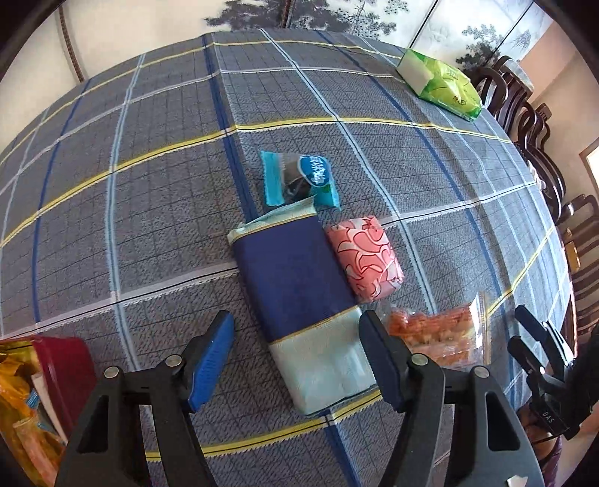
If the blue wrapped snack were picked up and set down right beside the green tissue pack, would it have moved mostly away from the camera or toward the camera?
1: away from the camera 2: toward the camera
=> 1
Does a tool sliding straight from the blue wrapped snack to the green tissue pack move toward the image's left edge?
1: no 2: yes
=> 1
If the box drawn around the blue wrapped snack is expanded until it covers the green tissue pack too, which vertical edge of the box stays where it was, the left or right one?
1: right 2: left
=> 2
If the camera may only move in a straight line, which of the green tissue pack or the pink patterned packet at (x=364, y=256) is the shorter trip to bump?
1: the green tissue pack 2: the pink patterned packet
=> 2
